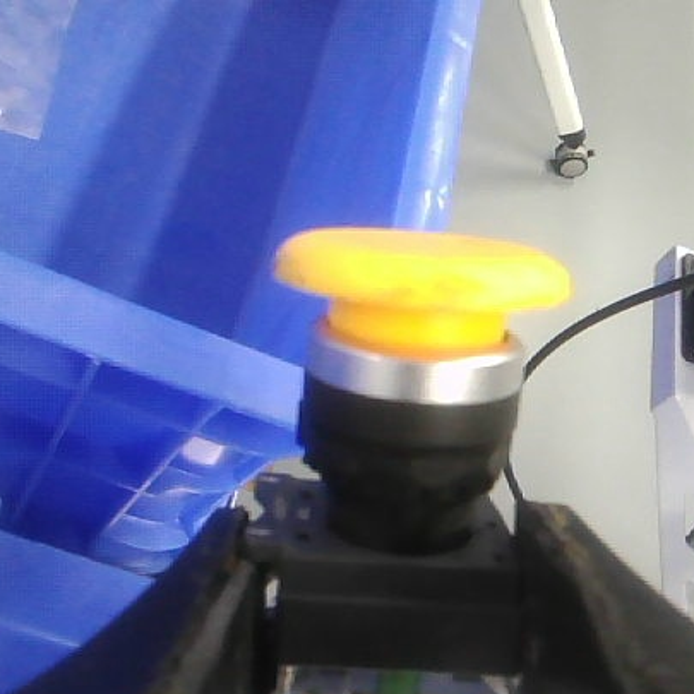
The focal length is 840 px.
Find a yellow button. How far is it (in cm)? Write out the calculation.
Pixel: (412, 292)
Opposite edges: (287, 283), (555, 303)
Apparent size = sqrt((555 - 287)^2 + (303 - 283)^2) = 269 px
Actual size: about 3.3 cm
Depth = focal length * actual size / apparent size = 840 * 3.3 / 269 = 10.3 cm
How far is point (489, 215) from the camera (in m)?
1.402
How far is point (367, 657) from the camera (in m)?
0.104
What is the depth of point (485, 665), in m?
0.106
